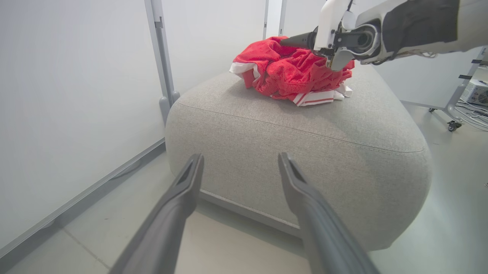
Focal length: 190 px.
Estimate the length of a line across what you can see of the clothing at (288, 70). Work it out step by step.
True size: about 23.9 cm
Endpoints: (240, 53), (350, 92)
Size in the image = sqrt((350 - 240)^2 + (92 - 53)^2) = 117 px
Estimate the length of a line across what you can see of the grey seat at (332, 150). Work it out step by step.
True size: about 52.5 cm
Endpoints: (169, 116), (430, 171)
Size in the image = sqrt((430 - 169)^2 + (171 - 116)^2) = 267 px
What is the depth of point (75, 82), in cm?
44.2
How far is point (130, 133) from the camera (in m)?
0.630
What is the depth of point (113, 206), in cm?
57.9
